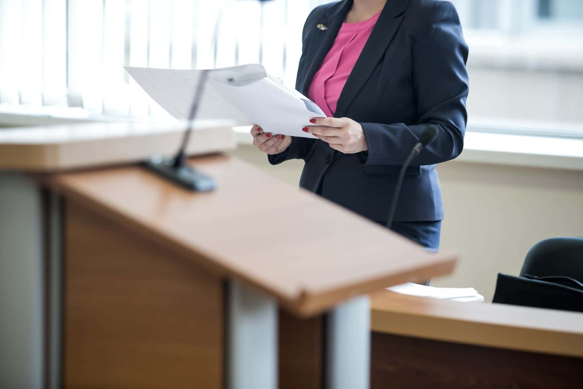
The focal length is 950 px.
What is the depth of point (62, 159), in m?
1.66
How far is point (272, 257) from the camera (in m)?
1.59
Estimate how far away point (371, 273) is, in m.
1.60
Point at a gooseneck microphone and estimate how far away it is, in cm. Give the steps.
Position in the image: (414, 152)
Edges: (386, 226), (432, 124)
Apparent size = √((432 − 386)² + (226 − 124)²) = 112 px
Real size ≈ 29.1 cm
Depth = focal length × real size ÷ apparent size = 950 × 29.1 ÷ 112 = 246.8 cm
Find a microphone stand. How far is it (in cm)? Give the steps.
Position in the image: (179, 160)
Edges: (179, 183), (204, 70)
Apparent size = √((204 − 179)² + (183 − 70)²) = 116 px
Real size ≈ 21.6 cm
Depth = focal length × real size ÷ apparent size = 950 × 21.6 ÷ 116 = 176.9 cm
